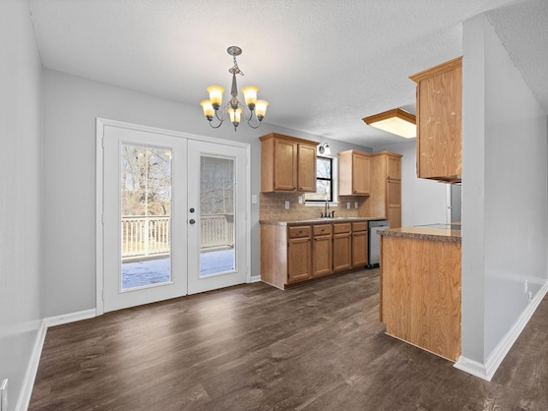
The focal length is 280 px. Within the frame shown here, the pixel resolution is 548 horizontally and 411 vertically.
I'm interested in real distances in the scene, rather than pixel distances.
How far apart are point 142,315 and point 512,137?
13.0ft

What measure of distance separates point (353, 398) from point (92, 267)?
2739 mm

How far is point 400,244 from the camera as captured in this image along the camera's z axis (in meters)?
2.45

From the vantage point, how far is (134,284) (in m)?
3.19

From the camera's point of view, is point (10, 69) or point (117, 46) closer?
point (10, 69)

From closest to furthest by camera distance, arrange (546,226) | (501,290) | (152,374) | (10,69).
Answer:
(10,69) < (152,374) < (501,290) < (546,226)

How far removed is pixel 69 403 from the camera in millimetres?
1595

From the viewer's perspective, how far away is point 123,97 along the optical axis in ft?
10.2

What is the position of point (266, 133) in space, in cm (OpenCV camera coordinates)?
(-14, -117, 451)

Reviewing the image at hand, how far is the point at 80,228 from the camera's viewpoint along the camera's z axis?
2.82 m

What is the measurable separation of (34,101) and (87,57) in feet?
2.13

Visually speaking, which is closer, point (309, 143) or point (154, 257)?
point (154, 257)

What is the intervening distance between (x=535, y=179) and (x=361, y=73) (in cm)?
250

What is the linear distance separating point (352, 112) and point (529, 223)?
2460mm

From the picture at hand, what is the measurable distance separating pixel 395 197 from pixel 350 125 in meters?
1.99

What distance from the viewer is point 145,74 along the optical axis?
2807 millimetres

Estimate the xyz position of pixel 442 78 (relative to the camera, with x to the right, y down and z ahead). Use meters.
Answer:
(1.32, -1.01, 2.27)

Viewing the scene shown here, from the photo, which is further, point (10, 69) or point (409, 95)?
point (409, 95)

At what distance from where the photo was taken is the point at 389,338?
247cm

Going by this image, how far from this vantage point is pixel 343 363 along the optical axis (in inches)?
81.3

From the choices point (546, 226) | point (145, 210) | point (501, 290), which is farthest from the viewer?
point (546, 226)

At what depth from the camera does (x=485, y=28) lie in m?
2.04

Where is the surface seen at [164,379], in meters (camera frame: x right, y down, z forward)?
(-0.74, 1.17, 1.84)
